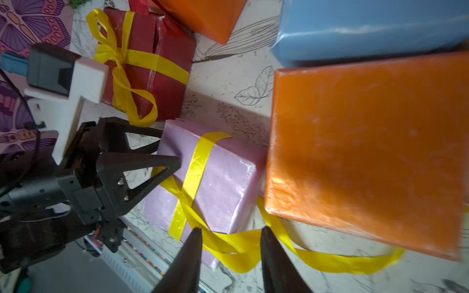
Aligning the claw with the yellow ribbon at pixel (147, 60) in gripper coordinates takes 11.6 centimetres to the left and 8.2 centimetres up.
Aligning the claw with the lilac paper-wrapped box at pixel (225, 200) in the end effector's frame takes 0.6 centimetres to the left and 4.3 centimetres down.
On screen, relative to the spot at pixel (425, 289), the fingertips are higher.
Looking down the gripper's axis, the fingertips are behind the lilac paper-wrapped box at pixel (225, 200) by 7.1 centimetres.
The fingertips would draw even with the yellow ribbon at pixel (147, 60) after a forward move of 18.6 centimetres.
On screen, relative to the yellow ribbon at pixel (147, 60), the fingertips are lower.
